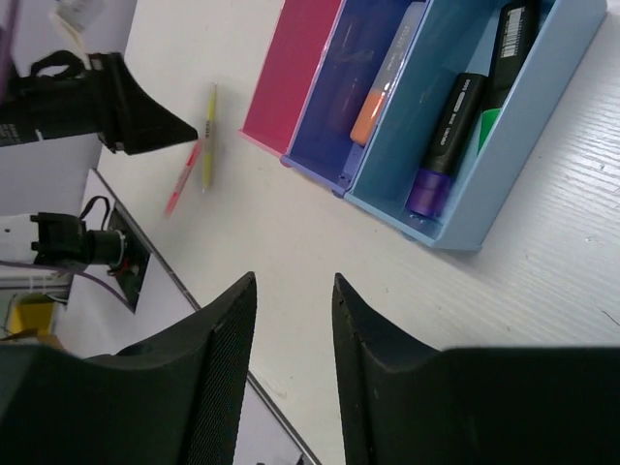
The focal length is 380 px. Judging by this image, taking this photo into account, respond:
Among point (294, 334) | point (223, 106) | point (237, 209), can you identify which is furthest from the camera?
point (223, 106)

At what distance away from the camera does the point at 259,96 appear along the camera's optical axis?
1.139ft

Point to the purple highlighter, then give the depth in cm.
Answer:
(441, 145), 27.7 cm

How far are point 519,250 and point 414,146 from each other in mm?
103

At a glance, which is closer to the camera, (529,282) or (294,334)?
(529,282)

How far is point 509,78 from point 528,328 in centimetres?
16.2

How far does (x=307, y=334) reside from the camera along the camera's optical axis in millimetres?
377

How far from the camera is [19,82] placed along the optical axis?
0.339 m

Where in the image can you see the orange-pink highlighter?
(381, 89)

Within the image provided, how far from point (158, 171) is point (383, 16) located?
0.462 metres

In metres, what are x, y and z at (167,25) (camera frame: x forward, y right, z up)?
(0.650, -0.248, 0.368)

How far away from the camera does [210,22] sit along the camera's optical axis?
1.791 feet

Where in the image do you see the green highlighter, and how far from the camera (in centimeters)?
(507, 53), 24.5 centimeters

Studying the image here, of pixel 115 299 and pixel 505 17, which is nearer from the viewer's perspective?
pixel 505 17

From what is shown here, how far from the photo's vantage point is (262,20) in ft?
1.513

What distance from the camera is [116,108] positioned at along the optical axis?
1.264ft

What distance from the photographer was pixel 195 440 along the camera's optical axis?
0.070 metres

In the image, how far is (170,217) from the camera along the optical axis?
0.593m

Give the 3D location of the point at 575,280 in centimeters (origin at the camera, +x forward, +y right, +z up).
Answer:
(22.7, 16.1, -2.6)
